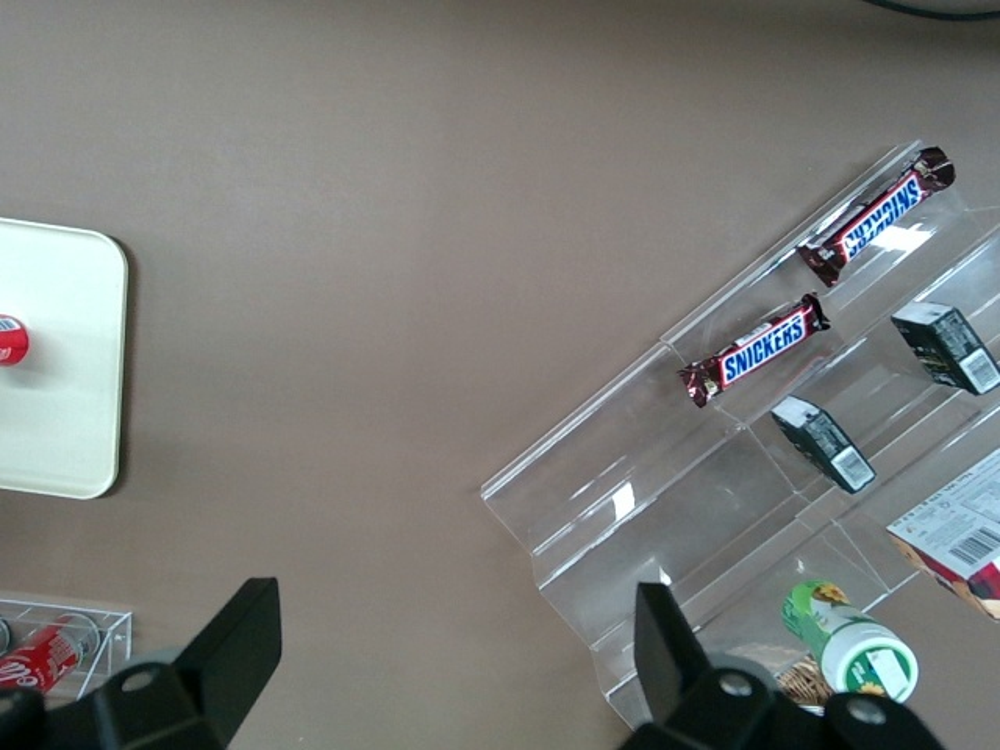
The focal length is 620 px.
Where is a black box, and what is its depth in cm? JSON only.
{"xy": [807, 425], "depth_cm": 46.7}
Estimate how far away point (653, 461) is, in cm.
60.0
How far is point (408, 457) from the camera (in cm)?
61.0
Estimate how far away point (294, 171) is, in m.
0.575
